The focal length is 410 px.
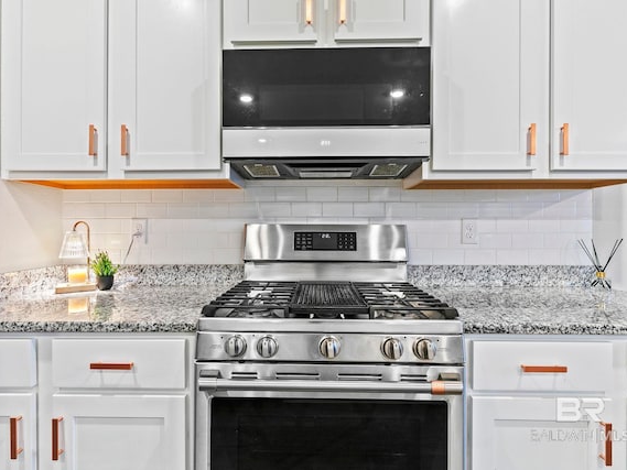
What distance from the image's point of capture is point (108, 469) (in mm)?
1284

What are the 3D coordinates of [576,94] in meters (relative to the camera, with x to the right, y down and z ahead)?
(1.04, -0.55, 1.60)

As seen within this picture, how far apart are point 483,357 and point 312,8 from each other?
1.42m

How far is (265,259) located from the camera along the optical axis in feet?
6.36

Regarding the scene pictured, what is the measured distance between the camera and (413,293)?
1631mm

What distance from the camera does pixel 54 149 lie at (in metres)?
1.67

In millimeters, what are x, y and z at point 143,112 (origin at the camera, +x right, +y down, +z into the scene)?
(-689, -497, 1650)

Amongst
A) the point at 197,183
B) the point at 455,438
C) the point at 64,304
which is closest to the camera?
the point at 455,438

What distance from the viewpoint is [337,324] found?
1.26m

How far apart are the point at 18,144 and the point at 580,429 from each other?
7.52 feet

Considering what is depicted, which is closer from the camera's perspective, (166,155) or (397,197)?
(166,155)

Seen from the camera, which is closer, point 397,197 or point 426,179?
point 426,179

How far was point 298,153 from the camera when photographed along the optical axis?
1590 millimetres

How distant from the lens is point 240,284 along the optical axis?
183 centimetres

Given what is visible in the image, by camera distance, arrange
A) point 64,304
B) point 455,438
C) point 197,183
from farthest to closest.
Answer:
point 197,183 > point 64,304 > point 455,438

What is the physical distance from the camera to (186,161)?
165 cm

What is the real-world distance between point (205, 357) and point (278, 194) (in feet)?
3.15

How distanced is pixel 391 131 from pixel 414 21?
0.45 metres

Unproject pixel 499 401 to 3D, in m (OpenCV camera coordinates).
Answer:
(0.58, 0.51, 1.26)

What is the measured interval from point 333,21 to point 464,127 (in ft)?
2.19

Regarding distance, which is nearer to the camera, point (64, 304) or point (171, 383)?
point (171, 383)

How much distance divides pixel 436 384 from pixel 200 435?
2.45 ft

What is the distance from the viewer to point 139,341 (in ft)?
4.20
